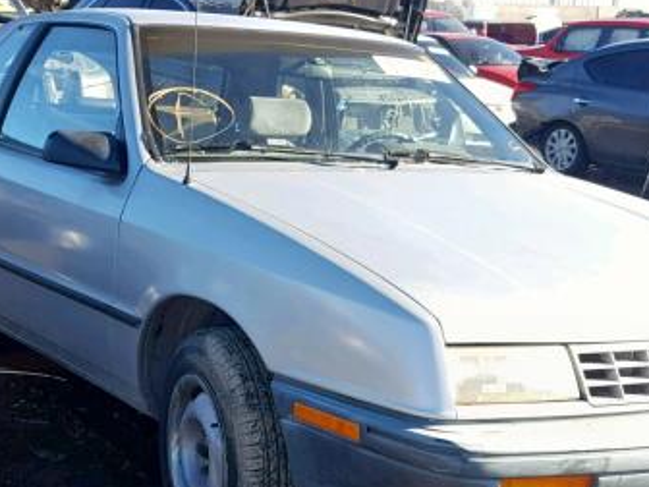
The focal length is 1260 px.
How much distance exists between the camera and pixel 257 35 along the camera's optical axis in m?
4.63

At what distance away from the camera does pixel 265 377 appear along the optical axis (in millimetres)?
3360

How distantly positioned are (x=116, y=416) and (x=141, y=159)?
4.44 feet

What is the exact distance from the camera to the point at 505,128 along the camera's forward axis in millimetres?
4843

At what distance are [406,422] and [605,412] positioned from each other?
490 millimetres

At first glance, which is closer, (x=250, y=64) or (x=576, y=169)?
(x=250, y=64)

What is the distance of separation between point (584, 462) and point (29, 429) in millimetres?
2528

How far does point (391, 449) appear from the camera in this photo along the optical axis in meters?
2.93

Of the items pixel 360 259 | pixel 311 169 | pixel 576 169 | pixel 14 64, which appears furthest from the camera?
pixel 576 169

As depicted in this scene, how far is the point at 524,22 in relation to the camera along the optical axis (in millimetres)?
26548

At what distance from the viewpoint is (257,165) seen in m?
4.09

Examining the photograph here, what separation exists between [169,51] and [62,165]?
552mm

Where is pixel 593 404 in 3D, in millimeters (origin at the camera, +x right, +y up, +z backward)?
(651, -389, -3023)

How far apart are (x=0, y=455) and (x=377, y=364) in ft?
6.63

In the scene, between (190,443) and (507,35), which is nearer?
(190,443)

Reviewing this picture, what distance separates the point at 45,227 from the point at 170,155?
2.05 ft

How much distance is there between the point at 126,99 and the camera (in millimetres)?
4212

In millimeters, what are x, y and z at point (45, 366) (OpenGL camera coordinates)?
(-1223, -538, -5544)

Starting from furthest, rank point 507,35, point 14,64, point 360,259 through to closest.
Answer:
1. point 507,35
2. point 14,64
3. point 360,259

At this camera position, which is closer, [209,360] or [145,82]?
[209,360]

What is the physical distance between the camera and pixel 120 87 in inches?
168

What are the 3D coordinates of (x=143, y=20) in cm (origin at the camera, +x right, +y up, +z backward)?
(-64, 79, -452)

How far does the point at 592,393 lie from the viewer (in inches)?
120
